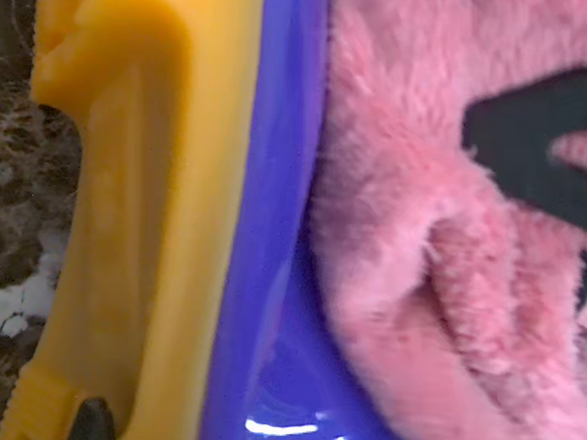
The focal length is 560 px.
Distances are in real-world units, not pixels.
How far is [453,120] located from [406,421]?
0.211 feet

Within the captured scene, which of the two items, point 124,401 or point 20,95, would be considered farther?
point 20,95

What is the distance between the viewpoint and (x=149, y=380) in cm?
6.9

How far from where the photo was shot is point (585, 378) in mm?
151

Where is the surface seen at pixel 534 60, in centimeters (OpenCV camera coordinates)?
(4.4, -2.9, 11.8)

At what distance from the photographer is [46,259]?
0.443 feet

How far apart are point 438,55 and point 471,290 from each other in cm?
4.6

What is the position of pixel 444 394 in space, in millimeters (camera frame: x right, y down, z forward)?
(30, 33, 142)

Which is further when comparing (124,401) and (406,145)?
(406,145)

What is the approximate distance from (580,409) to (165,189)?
11.1cm

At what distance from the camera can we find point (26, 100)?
13.2 centimetres

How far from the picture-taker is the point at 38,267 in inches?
5.27

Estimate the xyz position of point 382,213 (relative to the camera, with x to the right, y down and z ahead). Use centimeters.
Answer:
(1.6, -0.2, 12.2)

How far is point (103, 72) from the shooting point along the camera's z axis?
88 mm

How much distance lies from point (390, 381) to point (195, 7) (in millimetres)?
94

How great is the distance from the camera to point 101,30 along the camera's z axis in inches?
3.17

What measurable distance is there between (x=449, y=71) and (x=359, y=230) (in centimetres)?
3.5

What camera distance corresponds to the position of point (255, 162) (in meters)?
0.08

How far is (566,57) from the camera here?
117 mm

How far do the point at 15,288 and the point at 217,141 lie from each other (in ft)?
0.27
